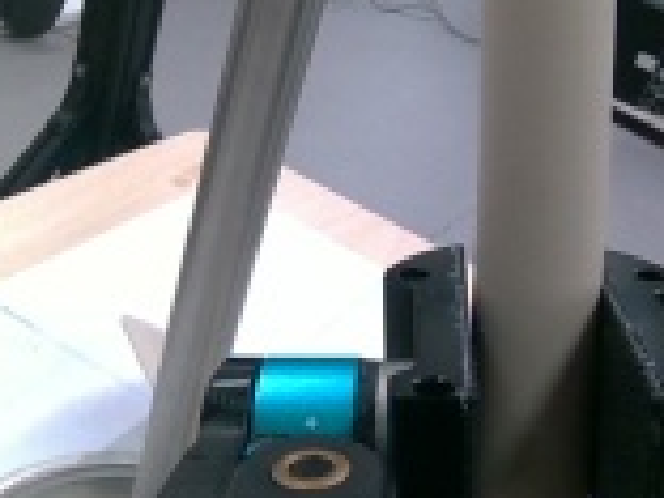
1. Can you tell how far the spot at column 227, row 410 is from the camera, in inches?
3.5 in or so.
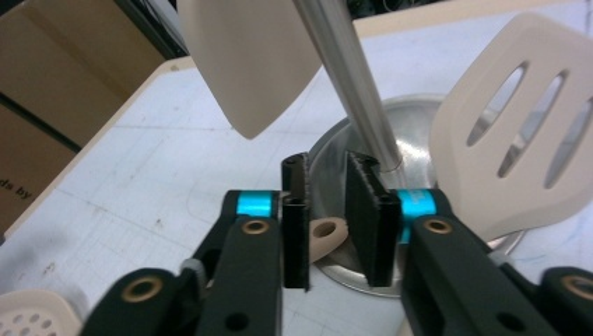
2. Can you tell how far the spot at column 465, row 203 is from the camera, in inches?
5.6 in or so.
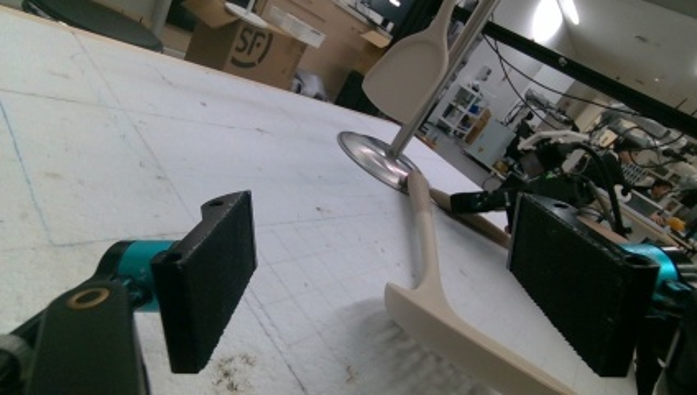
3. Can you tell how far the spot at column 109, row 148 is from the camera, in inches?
8.2 in or so.
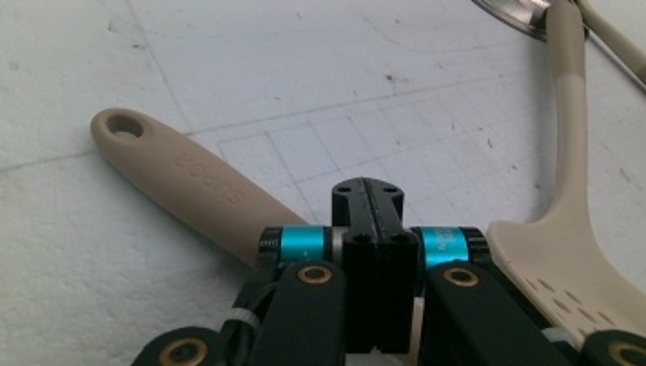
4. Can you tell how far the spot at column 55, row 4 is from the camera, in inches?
6.1 in or so.
